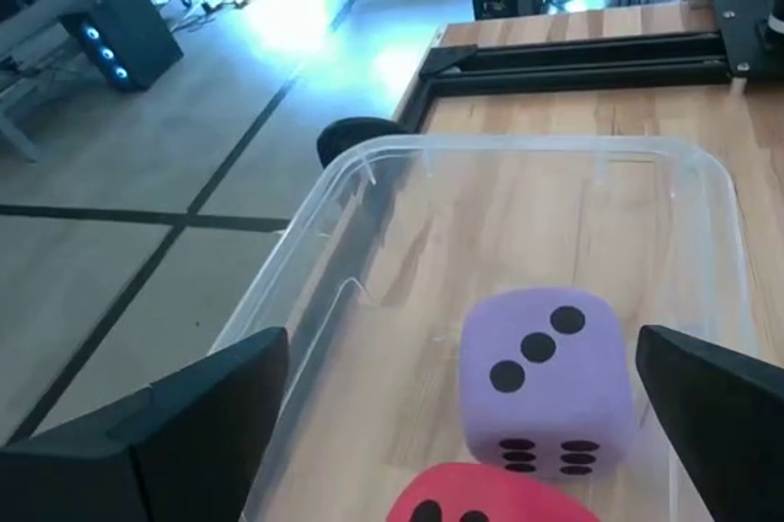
left-right and up-down from the tool axis to the lavender die near 549,370:
47 millimeters right, 66 millimeters down.
depth to the lavender die near 549,370:
219 millimeters.
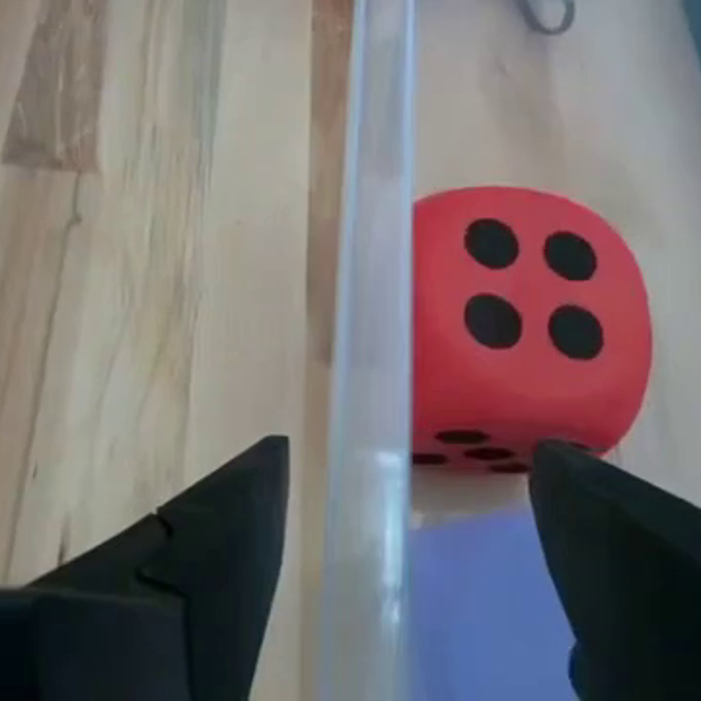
left-right and up-down from the tool axis to the red die near 526,320:
39 millimeters right, 1 millimeter up.
depth to the red die near 526,320:
180 millimeters.
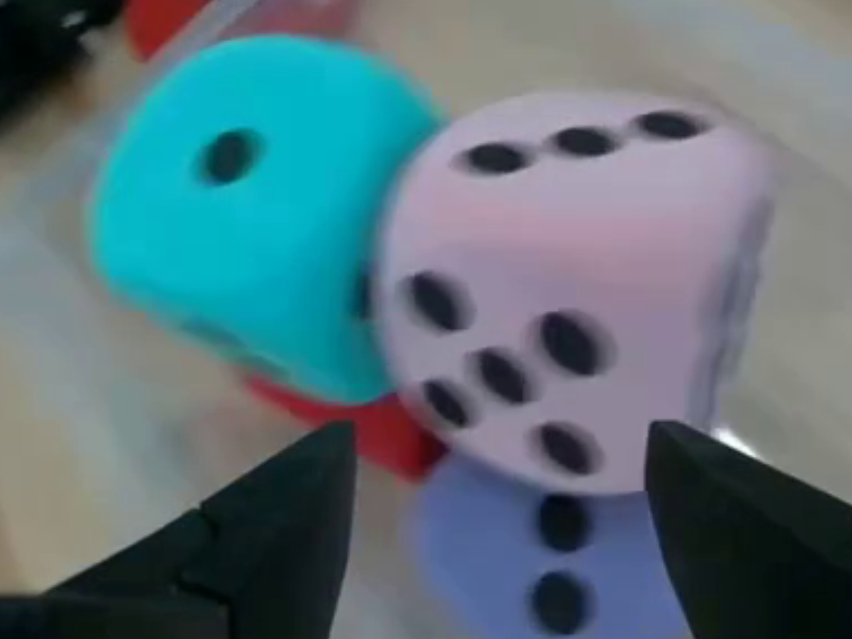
left-right and up-down from the tool axis to the pink die near 579,288:
19 millimeters right, 11 millimeters up.
depth to the pink die near 579,288:
146 millimeters.
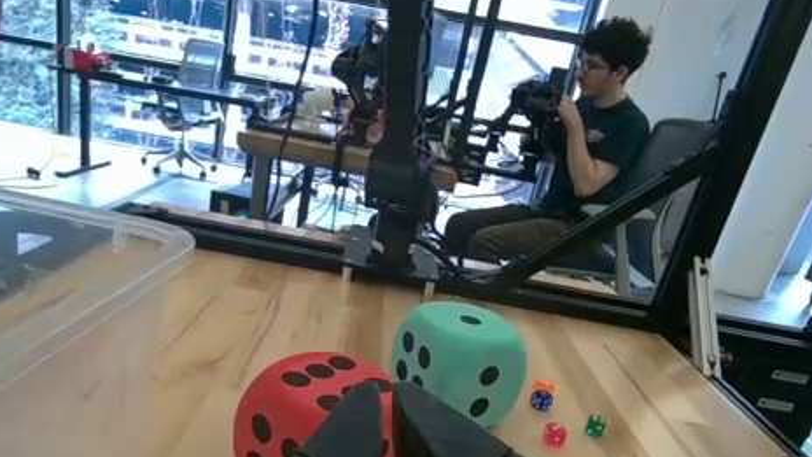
left-right and up-down from the tool axis to the red die near 300,417:
31 millimeters left, 99 millimeters down.
depth to the red die near 300,417:
297 millimeters.
